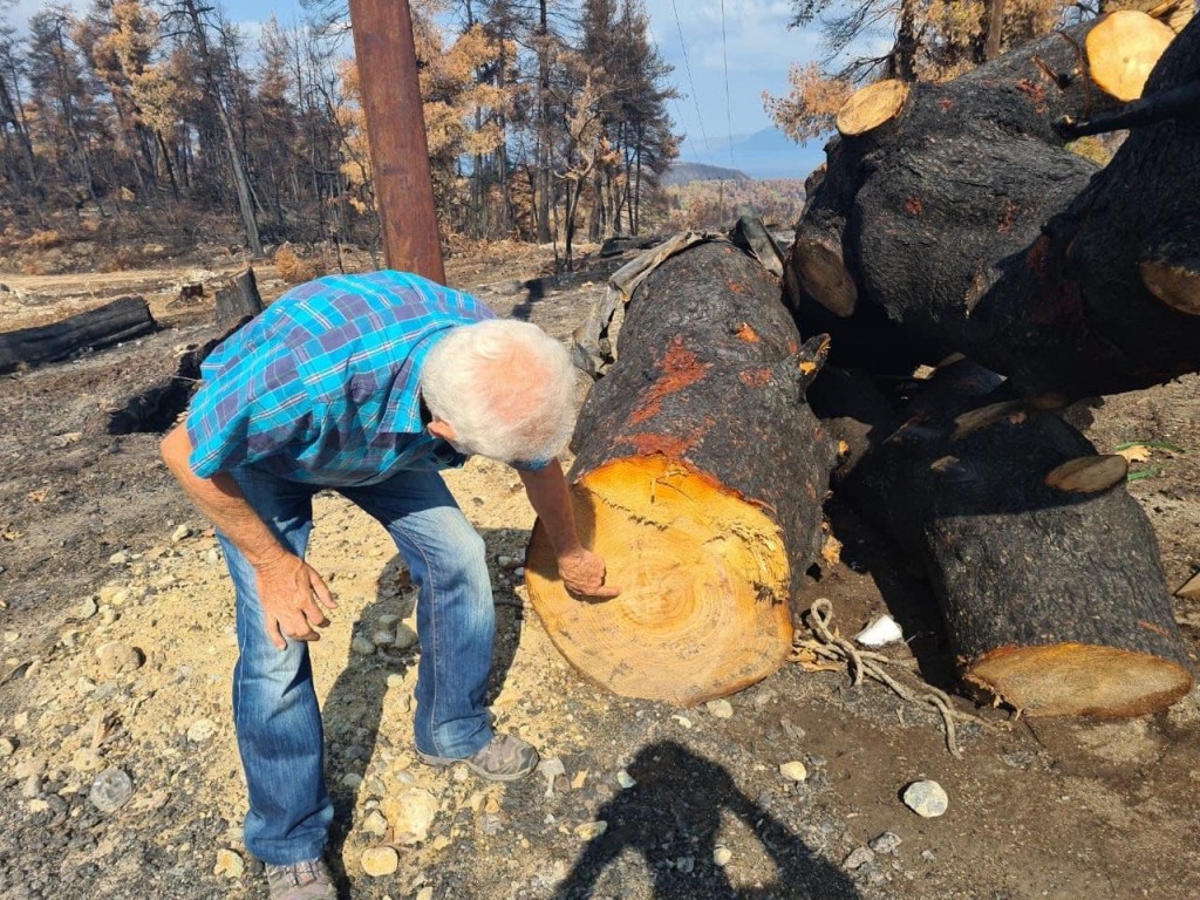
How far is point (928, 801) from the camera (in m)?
2.055
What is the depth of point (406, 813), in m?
2.074
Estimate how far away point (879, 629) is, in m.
2.730
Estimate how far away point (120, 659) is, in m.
2.623
